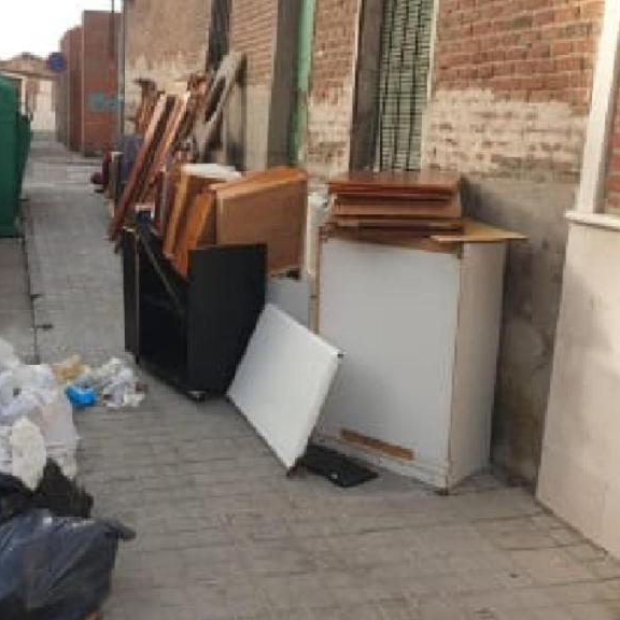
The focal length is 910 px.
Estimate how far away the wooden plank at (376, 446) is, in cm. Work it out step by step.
Opposite edges: (339, 433), (414, 457)
True span ~ 38.5 cm
Apparent span = sqrt((414 - 339)**2 + (457 - 433)**2) = 79 px
Depth = focal length * true span / apparent span = 910 * 38.5 / 79 = 443.5 cm
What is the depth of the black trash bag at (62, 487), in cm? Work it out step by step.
Opposite edges: (39, 482), (93, 506)
True span ~ 23.6 cm
Apparent span = sqrt((93 - 39)**2 + (506 - 482)**2) = 59 px
Depth = focal length * true span / apparent span = 910 * 23.6 / 59 = 364.0 cm
